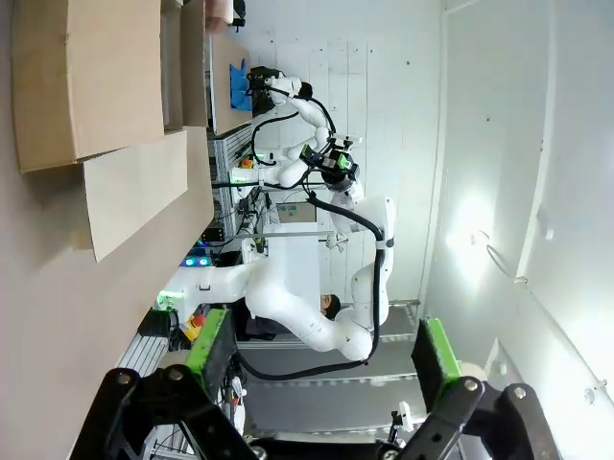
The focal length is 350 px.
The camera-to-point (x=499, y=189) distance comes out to 2.45 metres.
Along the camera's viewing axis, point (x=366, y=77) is 3.18 metres out.
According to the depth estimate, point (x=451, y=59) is 3.02 metres from the camera.
